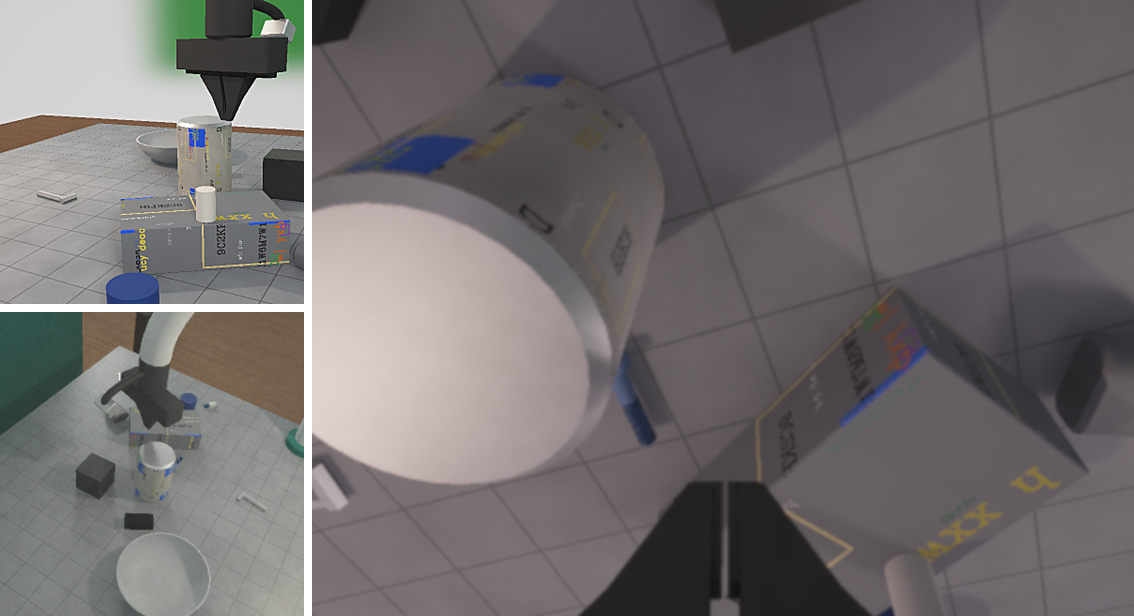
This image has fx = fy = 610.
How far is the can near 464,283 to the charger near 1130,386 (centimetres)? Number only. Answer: 23.4
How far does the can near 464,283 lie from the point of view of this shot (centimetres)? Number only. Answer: 11.2
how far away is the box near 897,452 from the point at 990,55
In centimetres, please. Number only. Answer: 13.5
